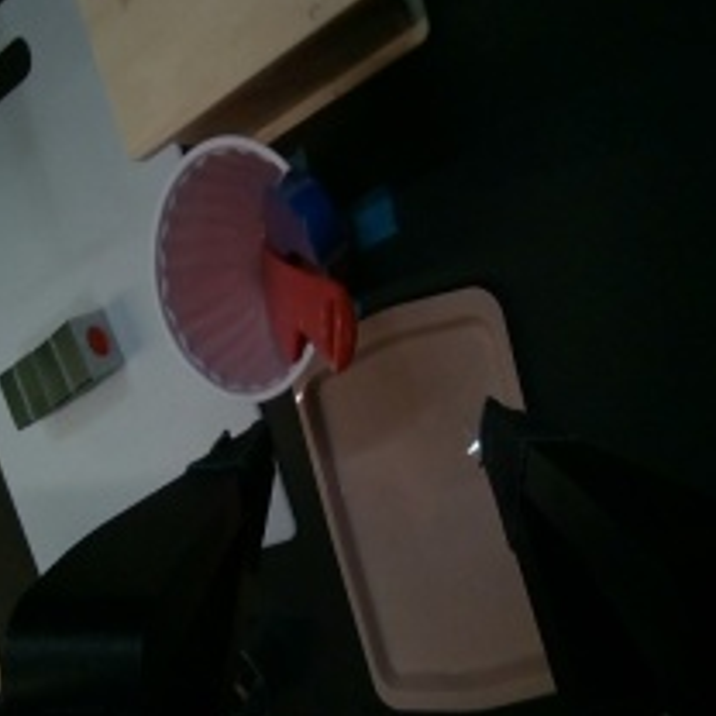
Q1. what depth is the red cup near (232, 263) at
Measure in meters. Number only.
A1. 0.336

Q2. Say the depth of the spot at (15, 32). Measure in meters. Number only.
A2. 0.403

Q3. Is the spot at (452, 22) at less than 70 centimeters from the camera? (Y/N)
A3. Y

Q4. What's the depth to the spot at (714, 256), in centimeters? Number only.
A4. 30.4

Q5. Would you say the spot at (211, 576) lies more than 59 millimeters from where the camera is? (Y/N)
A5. Y

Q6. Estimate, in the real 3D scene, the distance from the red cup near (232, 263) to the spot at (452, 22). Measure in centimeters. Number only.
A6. 17.1

